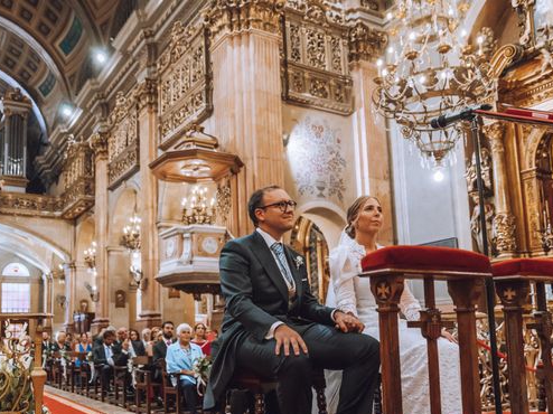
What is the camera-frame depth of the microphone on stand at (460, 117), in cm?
238.9
